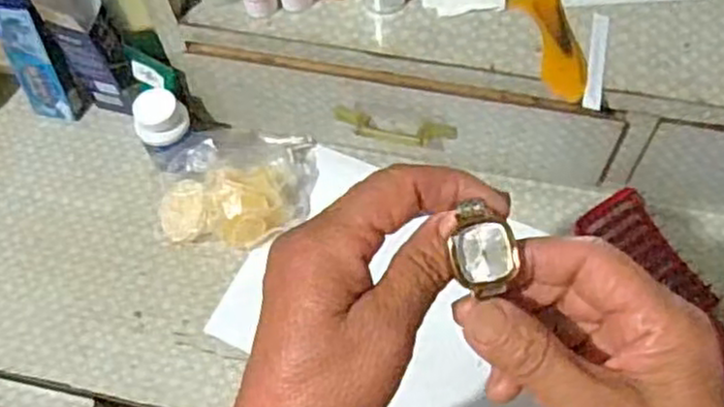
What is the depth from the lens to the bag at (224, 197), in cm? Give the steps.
Edge pixels: (156, 167), (317, 167)
Real size parallel to the image plane ≈ 14.9 cm
Size in pixels = 317 - 156 = 161 px
Focal length ≈ 740 px
Depth = focal length · real size / size in pixels = 740 · 14.9 / 161 = 68.5 cm
